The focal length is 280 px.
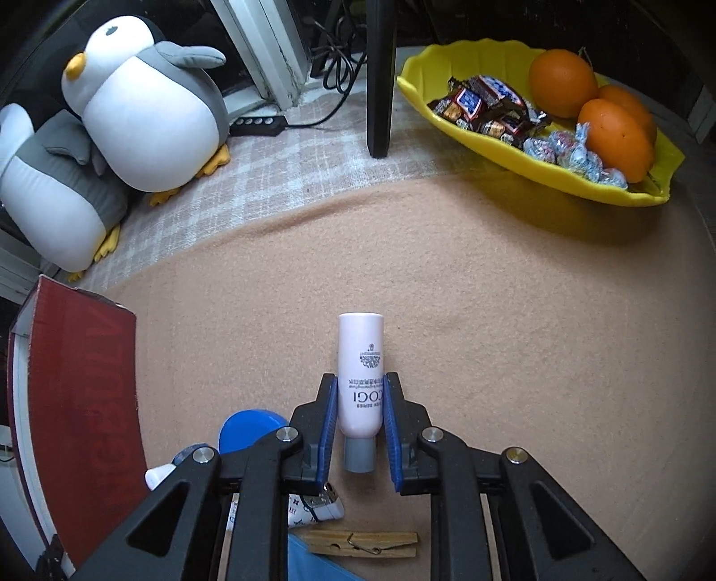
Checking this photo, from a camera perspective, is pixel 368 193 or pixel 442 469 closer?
pixel 442 469

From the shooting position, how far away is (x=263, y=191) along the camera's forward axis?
189 millimetres

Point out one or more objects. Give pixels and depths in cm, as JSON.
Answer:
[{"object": "grey cap", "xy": [359, 455], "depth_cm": 10.8}, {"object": "patterned lighter", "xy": [313, 514], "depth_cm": 11.3}, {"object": "wooden clothespin", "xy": [363, 543], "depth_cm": 10.5}, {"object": "blue round lid", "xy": [246, 431], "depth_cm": 12.7}, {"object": "black post", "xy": [381, 76], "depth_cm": 13.0}]

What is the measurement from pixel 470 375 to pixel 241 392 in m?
0.13

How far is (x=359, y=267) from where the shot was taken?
156 millimetres

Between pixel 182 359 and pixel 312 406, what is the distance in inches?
4.90

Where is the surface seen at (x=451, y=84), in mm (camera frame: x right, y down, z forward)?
(74, -183, 157)

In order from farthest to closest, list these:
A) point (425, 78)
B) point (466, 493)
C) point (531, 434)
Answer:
point (425, 78) > point (531, 434) > point (466, 493)

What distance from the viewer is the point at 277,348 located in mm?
152

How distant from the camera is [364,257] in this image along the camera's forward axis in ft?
0.52

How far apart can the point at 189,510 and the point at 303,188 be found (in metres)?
0.19

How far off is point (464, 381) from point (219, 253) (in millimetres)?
180

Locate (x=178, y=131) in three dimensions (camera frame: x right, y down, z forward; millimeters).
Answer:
(-148, -147, 154)

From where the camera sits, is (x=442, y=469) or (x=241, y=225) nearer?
(x=442, y=469)

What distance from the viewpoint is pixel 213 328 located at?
0.16 meters

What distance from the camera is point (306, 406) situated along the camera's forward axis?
0.10m

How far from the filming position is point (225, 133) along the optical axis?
0.20 metres

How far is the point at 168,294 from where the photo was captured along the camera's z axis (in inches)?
7.05
